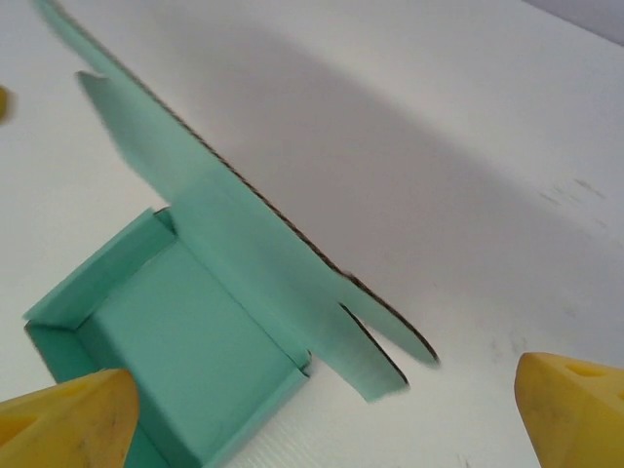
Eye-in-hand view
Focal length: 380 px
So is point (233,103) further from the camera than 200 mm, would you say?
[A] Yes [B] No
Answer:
A
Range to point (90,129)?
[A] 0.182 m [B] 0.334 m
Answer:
B
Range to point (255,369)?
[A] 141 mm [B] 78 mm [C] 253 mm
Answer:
C
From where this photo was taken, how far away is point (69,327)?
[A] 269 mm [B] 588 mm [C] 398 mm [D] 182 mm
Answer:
A
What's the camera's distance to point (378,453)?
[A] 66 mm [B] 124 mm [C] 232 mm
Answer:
C
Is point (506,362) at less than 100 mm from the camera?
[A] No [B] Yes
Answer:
A
